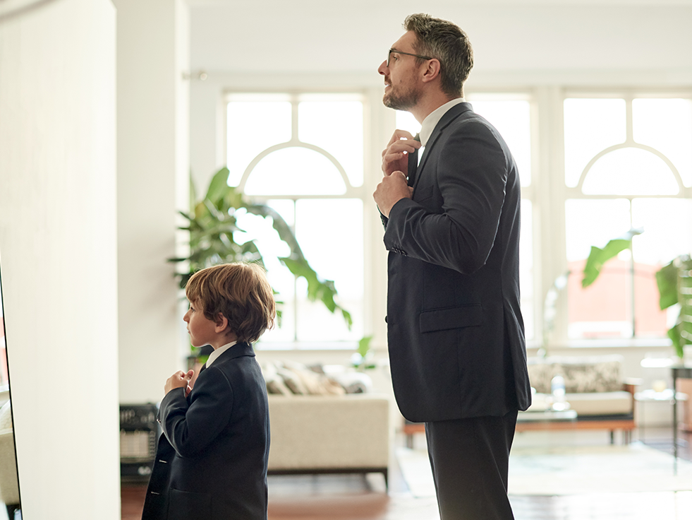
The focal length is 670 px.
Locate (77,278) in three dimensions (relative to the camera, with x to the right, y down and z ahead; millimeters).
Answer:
(-812, 54, 2008)

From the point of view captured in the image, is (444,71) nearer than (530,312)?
Yes

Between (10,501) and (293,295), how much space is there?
6.52 m

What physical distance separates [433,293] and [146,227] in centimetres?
354

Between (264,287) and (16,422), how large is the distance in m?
0.59

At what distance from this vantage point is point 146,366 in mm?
4490

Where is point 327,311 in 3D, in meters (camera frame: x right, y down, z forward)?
(-0.21, 0.61, 7.78)

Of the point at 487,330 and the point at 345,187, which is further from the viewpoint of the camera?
the point at 345,187

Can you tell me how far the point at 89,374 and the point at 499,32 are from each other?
17.5ft

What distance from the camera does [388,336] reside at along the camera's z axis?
4.48 feet

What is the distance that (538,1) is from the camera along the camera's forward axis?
497cm

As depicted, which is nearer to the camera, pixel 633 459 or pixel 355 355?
pixel 633 459

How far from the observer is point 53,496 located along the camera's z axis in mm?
1689

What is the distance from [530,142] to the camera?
309 inches

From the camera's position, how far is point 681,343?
5768 mm

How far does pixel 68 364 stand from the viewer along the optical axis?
1870 millimetres

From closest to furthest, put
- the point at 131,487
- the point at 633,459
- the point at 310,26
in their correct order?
the point at 131,487 < the point at 633,459 < the point at 310,26

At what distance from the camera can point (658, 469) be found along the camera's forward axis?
473cm

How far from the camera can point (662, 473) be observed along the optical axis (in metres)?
4.58

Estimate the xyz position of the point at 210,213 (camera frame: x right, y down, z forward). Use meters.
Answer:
(-0.95, -0.32, 4.66)

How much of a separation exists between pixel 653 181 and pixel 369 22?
4.06 metres

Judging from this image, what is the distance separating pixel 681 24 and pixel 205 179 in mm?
4967

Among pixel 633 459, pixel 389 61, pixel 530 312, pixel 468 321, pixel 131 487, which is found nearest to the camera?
pixel 468 321
